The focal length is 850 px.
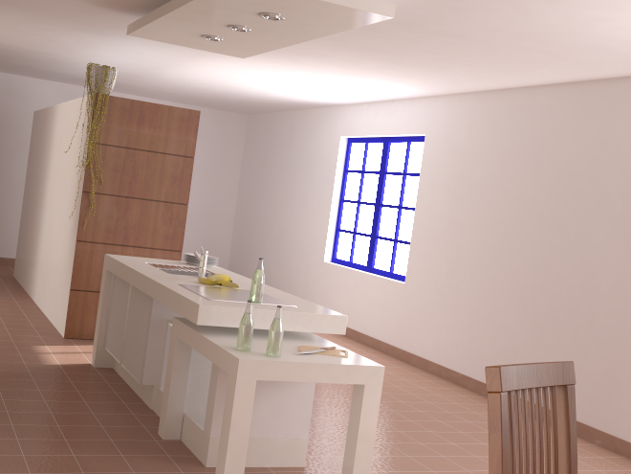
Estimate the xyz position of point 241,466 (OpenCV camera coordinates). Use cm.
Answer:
(-33, 101, 373)

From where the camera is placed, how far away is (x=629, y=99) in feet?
19.4

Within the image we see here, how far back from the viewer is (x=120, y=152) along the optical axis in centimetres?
684

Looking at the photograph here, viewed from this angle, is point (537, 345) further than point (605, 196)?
Yes

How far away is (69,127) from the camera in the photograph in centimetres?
763

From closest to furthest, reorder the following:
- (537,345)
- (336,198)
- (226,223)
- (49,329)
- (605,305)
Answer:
(605,305) → (537,345) → (49,329) → (336,198) → (226,223)

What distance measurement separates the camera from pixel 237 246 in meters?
12.1

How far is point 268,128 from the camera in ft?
38.0

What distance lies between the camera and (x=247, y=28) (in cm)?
511

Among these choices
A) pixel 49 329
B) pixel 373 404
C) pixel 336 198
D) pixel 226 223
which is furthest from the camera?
pixel 226 223

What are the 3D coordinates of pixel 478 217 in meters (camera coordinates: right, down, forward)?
(1.37, -0.16, 7.26)

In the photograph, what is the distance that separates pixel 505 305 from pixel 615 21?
9.45 ft

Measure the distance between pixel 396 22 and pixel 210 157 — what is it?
23.9ft

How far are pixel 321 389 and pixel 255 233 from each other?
5472mm

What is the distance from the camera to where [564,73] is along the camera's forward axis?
609 centimetres

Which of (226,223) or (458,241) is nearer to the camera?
(458,241)

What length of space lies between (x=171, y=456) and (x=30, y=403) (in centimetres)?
107

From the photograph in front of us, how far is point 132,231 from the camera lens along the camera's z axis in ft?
22.8

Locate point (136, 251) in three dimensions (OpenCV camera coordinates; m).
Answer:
(-1.49, 0.12, 6.97)

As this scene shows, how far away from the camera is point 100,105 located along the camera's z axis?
22.0ft

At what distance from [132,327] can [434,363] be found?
3228 mm

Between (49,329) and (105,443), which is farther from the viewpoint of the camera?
(49,329)

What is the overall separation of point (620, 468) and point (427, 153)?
3.58 m
